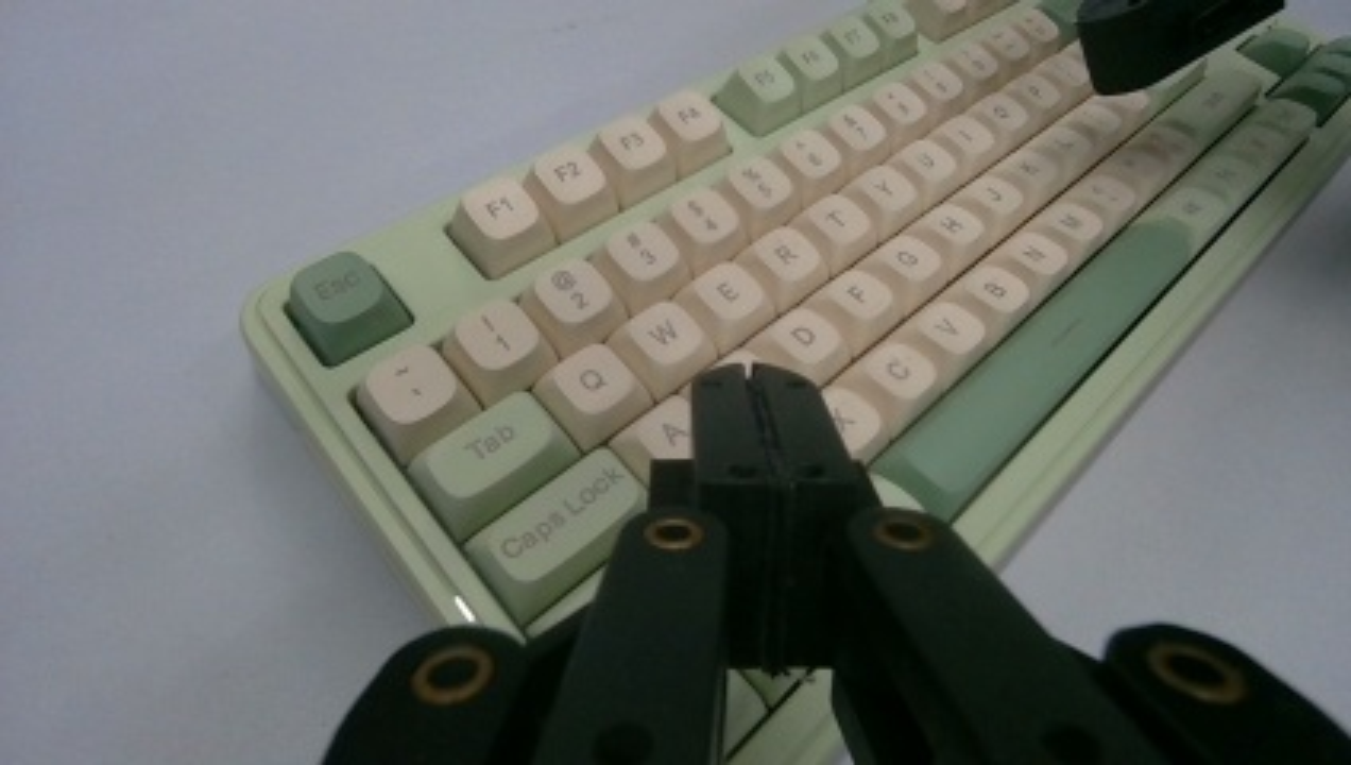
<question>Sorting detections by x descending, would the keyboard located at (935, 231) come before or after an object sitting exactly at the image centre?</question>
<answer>Before.</answer>
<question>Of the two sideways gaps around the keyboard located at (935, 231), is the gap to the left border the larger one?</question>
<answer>Yes.</answer>
